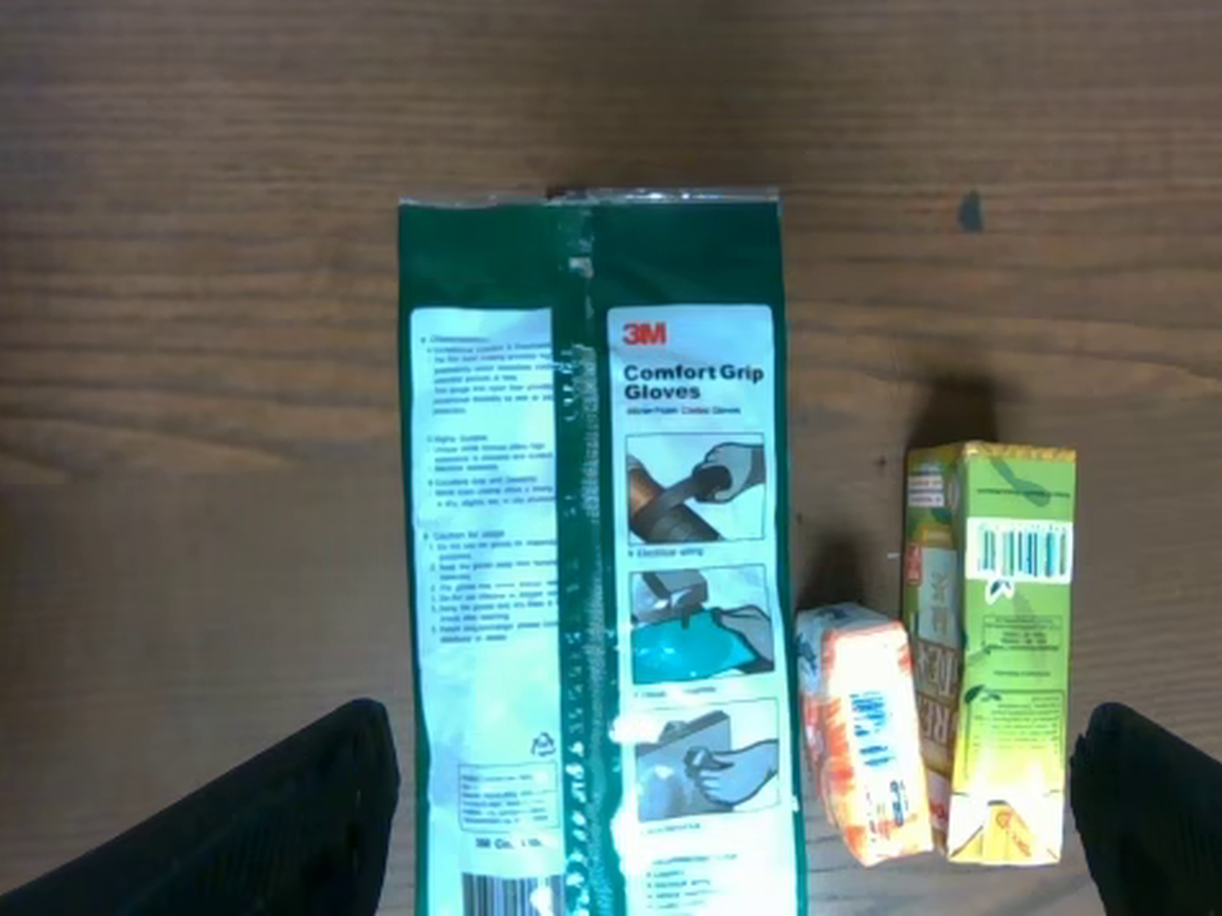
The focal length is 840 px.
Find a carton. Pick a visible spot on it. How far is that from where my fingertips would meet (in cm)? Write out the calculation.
Where the fingertips would meet: at (720, 750), depth ~ 9.5 cm
Carton: at (989, 490), depth ~ 26.5 cm
Ahead = object depth - fingertip depth = 26.5 - 9.5 = 17.0 cm
Right of the fingertips ~ 8.4 cm
Down from the fingertips ~ -2.2 cm
Total distance = sqrt(ahead**2 + right**2 + down**2) = sqrt(17.0**2 + 8.4**2 + (-2.2)**2) = 19.1 cm
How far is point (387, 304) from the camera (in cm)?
30.2
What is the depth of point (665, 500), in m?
0.294
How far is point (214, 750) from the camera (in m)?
0.288
